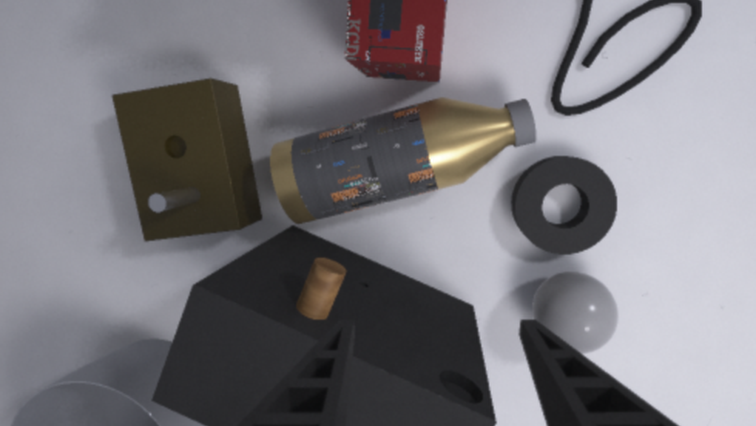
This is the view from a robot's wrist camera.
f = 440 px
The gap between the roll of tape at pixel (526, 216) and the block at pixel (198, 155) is 196 millimeters.
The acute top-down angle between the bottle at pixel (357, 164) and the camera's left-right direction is 15°.
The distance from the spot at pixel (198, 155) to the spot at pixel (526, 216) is 236 millimeters.
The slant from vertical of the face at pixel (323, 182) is 81°.
